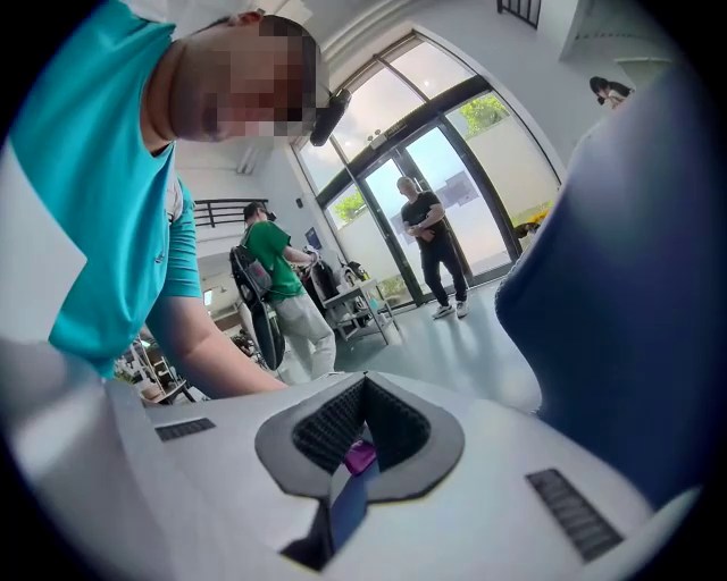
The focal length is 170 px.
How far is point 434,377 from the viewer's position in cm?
104.5

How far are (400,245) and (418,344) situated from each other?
1.617 metres

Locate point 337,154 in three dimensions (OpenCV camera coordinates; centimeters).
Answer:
(-52.6, -248.5, 265.6)

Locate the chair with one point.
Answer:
(636,296)

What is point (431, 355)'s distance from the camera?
1.311 metres

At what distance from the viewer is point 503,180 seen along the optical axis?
163.5 cm

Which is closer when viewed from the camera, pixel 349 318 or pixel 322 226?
pixel 349 318

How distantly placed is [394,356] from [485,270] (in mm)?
1738

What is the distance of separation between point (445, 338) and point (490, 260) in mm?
1428

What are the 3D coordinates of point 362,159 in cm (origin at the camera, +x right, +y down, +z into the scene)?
(-6.1, -214.1, 241.6)

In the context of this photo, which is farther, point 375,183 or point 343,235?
point 343,235

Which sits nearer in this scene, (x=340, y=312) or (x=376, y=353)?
(x=376, y=353)

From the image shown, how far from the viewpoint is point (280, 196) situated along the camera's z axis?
3276 millimetres

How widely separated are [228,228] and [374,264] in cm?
270.0

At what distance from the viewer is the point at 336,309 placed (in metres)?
2.380

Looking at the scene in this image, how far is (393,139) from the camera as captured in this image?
81.75 inches

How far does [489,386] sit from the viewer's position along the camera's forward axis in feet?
2.399

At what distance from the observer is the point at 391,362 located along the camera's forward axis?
1.511 metres
